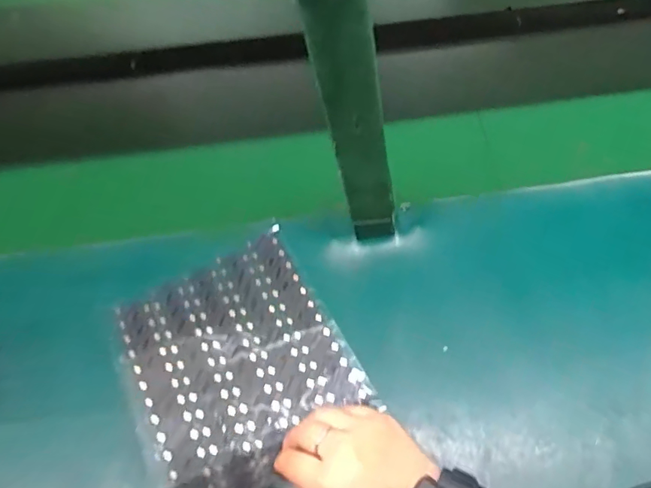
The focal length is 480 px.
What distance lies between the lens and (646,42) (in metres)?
0.651

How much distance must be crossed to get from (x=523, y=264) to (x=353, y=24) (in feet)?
0.923

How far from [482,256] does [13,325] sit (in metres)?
0.418

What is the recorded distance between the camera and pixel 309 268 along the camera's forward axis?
0.484 metres

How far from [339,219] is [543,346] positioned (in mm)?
232

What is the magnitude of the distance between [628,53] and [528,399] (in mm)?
602

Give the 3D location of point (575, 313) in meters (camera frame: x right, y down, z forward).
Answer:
(0.231, 0.064, 0.408)

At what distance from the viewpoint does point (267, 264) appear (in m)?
0.493

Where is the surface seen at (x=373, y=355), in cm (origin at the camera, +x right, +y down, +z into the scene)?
(4.7, 9.8, 43.2)

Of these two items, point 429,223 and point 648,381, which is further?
point 429,223

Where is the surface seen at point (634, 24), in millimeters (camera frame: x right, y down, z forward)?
(476, -340, 643)

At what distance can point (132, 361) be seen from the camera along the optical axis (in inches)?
18.16

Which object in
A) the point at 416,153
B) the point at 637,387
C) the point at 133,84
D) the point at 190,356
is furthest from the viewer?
the point at 133,84

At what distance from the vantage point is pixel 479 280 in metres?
0.442

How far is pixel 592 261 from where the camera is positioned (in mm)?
434

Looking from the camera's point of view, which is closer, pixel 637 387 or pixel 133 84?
pixel 637 387

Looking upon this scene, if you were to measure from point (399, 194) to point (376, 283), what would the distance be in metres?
0.106

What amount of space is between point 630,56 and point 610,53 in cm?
3.3

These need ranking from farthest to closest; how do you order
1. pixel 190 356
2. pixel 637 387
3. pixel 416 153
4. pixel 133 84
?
pixel 133 84, pixel 416 153, pixel 190 356, pixel 637 387

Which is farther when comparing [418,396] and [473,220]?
[473,220]

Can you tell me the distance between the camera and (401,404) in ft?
1.334

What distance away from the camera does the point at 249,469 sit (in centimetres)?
39.8

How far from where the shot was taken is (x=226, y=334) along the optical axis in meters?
0.462
